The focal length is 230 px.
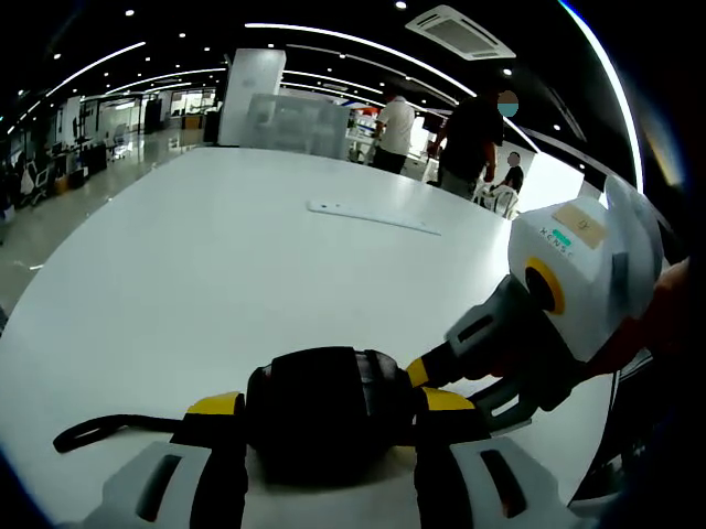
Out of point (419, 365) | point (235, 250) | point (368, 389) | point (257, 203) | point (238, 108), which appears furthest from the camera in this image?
point (238, 108)

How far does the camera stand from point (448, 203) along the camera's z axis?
825mm

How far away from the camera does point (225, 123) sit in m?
3.928

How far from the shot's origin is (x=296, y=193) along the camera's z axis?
1.511ft

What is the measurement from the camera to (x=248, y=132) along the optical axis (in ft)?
2.711

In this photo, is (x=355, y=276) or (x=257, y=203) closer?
(x=355, y=276)

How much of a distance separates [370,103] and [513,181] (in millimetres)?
4587

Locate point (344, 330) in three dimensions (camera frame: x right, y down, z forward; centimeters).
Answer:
(0.4, 4.8, 21.6)

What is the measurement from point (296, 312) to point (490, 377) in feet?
0.731

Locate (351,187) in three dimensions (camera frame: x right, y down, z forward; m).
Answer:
(0.029, -0.240, 0.589)

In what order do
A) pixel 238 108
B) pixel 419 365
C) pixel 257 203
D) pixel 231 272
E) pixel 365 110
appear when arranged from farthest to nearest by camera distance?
pixel 365 110 > pixel 238 108 > pixel 257 203 > pixel 231 272 > pixel 419 365

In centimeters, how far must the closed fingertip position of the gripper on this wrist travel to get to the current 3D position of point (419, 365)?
6.5

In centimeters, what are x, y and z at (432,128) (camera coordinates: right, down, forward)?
(163.7, -266.1, 330.3)

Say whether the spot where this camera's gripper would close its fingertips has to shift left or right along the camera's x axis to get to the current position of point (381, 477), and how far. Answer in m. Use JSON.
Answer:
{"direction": "right", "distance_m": 0.024}

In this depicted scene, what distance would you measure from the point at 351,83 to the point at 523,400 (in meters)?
7.114

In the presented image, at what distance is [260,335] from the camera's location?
187mm

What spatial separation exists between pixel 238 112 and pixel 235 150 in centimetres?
489.3

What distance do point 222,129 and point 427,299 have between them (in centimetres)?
568.6

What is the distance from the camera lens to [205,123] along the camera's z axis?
3.898 metres

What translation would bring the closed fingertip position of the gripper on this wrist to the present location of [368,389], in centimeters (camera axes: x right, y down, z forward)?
(0.8, -1.5, -3.2)

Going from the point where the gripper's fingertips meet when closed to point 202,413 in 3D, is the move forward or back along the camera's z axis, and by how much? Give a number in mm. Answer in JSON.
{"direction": "back", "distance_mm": 46}

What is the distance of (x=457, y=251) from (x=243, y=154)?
0.714 meters

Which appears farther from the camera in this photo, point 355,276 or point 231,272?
point 355,276

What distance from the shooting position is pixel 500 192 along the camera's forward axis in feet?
9.284

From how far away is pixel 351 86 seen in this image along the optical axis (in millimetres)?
4893

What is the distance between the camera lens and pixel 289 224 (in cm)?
34.9

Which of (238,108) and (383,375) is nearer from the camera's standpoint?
(383,375)
